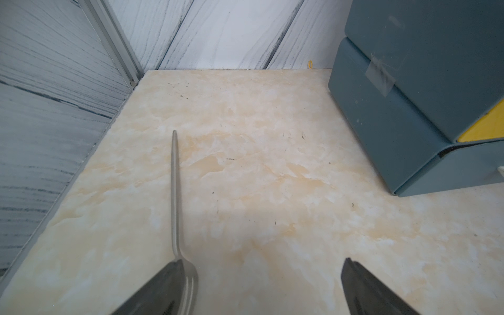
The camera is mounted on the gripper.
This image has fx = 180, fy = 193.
I'm aiming for the metal fork at (175, 190): left or right from here?
=> left
How far into the scene is the metal fork at (175, 190), counting from the camera (millimeters)? No need to be exact. Number only.
=> 193
